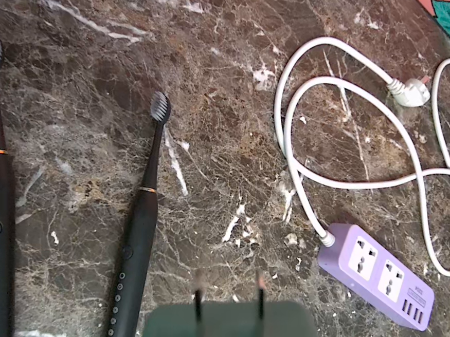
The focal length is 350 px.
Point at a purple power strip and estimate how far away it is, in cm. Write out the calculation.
Position in the image: (360, 263)
Endpoints: (362, 297), (393, 256)
Apparent size = sqrt((393 - 362)**2 + (297 - 256)**2) = 51 px
Actual size ~ 5.5 cm
Depth = focal length * actual size / apparent size = 350 * 5.5 / 51 = 37.7 cm
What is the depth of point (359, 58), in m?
0.421
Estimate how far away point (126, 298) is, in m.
0.258
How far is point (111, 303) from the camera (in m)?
0.261
